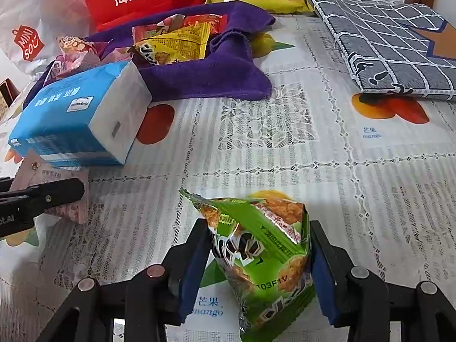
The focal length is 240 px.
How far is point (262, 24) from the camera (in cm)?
28.5
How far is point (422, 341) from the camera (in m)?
0.042
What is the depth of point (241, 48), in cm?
22.5
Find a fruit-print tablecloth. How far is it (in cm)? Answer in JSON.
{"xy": [390, 180], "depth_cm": 15.3}
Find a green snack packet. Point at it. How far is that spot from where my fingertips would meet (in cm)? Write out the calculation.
Where the fingertips would meet: pixel (260, 231), depth ≈ 12.9 cm
Green snack packet: pixel (267, 263), depth ≈ 8.6 cm
Forward = object depth - fingertip depth = 8.6 - 12.9 = -4.3 cm
Right of the fingertips ≈ 0.2 cm
Down from the fingertips ≈ 0.0 cm
Distance = √(forward² + right² + down²) = √((-4.3)² + 0.2² + 0.0²) = 4.3 cm
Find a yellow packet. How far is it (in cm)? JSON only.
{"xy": [175, 45], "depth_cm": 21.6}
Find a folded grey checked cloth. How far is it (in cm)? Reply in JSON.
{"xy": [402, 44], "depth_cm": 23.6}
